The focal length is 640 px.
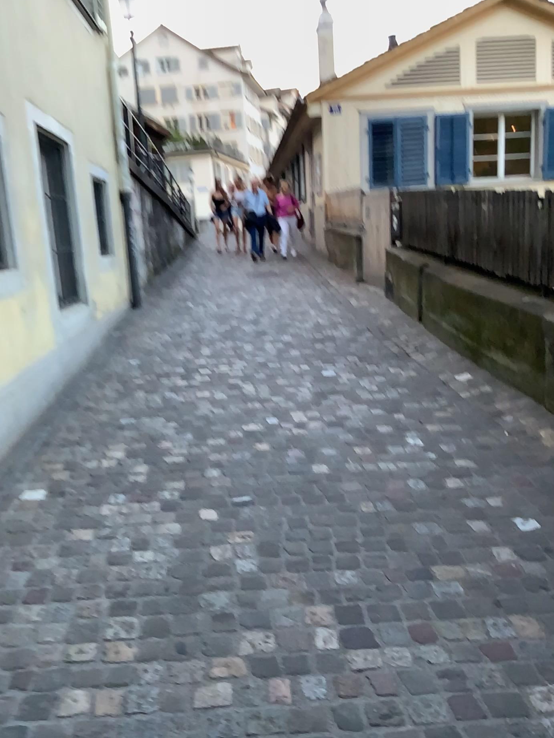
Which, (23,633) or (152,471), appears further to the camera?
(152,471)

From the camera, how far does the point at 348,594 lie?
2224 millimetres

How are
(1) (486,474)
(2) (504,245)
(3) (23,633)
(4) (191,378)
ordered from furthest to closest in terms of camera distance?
(4) (191,378) > (2) (504,245) > (1) (486,474) > (3) (23,633)

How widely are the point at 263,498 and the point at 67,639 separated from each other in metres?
1.13

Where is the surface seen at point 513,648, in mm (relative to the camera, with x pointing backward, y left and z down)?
(-1956, -718, 850)

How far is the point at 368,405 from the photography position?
4.23m

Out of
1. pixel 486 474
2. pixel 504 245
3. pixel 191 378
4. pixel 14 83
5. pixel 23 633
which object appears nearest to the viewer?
pixel 23 633

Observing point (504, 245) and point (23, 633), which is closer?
point (23, 633)

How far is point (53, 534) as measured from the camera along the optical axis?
2.66 metres

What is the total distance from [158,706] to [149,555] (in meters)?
0.78

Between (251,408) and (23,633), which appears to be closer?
(23,633)

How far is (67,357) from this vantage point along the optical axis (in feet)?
15.0

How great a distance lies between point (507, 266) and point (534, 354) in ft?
2.48

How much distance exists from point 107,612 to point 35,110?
3500mm

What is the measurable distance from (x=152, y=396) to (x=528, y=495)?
8.46ft

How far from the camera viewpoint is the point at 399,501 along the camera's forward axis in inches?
114

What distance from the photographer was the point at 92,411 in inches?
165

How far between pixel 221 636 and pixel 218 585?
0.28 meters

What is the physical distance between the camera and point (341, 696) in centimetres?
177

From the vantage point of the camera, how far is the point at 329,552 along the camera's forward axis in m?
2.49

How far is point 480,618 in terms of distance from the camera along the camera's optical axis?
2.10 m

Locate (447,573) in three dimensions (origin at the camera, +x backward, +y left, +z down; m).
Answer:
(-2.35, -0.62, 0.75)

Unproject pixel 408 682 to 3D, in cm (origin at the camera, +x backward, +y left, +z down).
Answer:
(-183, -37, 89)
